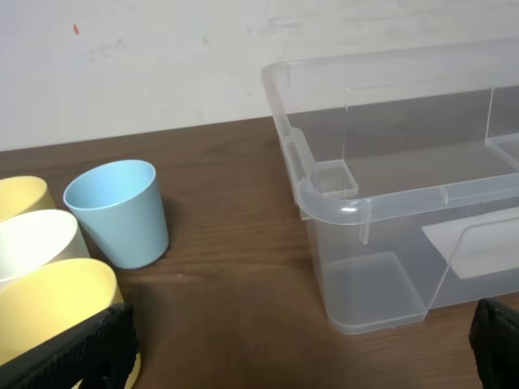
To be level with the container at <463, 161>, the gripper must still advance 13.7 inches.
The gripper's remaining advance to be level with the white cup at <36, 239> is 6.6 inches.
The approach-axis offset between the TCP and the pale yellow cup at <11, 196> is 8.5 inches.
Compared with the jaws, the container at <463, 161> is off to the right.
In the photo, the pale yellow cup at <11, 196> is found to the left of the gripper.
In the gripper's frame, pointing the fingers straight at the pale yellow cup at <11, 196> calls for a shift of 10.4 inches to the left and 2.7 inches down.
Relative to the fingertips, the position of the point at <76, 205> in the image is higher.
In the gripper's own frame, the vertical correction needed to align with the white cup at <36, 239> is 3.3 inches down.
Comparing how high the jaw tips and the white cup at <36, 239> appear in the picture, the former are lower.
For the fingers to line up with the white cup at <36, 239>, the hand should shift 8.3 inches to the left.
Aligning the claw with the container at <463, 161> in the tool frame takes 8.4 inches to the right and 3.4 inches down.
